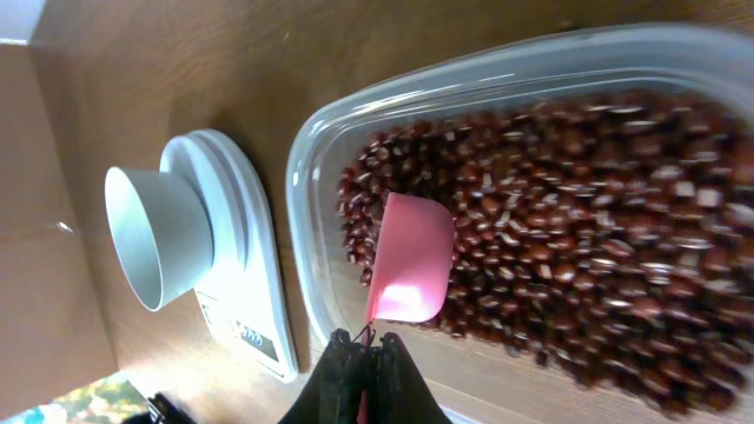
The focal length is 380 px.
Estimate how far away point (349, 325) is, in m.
0.173
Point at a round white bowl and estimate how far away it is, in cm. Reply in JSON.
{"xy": [160, 233], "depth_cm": 27.2}
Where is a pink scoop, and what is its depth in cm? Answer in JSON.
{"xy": [415, 245], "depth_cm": 12.8}
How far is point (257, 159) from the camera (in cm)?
31.6
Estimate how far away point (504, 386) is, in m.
0.200
